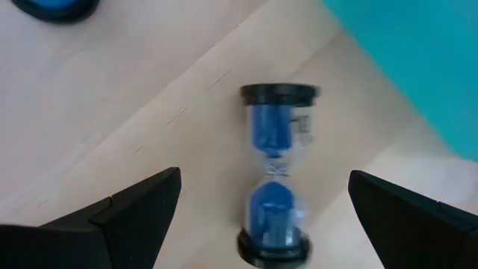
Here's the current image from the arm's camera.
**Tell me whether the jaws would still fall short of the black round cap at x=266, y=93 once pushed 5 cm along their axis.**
no

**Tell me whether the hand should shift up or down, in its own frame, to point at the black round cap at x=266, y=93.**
up

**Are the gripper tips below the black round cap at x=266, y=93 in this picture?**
yes

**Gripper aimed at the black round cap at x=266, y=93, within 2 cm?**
no

